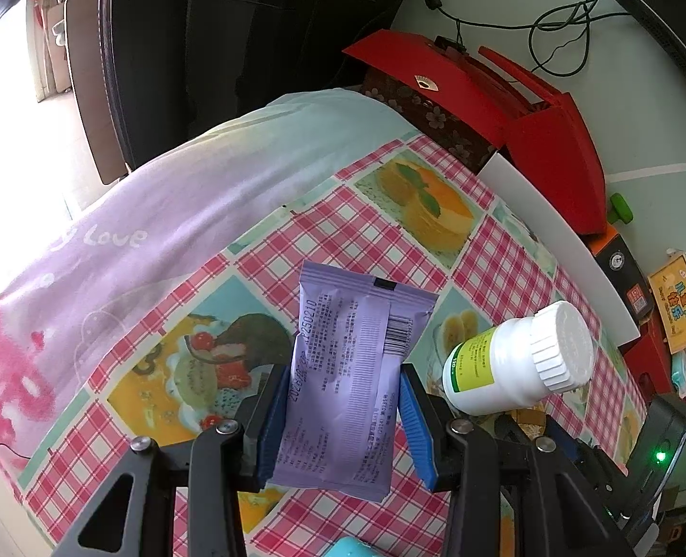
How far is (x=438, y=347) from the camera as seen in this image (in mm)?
213

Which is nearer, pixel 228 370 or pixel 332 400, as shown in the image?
pixel 332 400

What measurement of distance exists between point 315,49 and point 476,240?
44.0 cm

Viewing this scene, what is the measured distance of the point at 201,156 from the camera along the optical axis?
0.726ft

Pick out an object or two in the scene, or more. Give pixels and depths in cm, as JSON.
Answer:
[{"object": "purple snack packet", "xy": [347, 380], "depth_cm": 11.4}, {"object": "checked tablecloth", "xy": [356, 236], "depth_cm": 23.1}]

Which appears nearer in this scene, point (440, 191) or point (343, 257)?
point (343, 257)

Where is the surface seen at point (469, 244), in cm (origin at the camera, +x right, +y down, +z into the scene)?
(12.7, -3.6, 27.5)

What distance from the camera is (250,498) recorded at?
126 millimetres

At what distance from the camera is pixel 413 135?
0.338 metres

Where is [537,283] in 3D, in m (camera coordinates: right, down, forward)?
(0.223, 0.002, 0.285)

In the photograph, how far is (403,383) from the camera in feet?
0.354

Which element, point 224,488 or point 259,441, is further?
point 259,441

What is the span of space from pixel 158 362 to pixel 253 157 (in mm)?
185

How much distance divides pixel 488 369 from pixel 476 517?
127 millimetres

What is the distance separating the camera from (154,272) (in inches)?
6.46

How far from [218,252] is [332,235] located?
3.36 inches

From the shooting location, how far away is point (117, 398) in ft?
0.404

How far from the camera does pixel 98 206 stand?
17.2cm
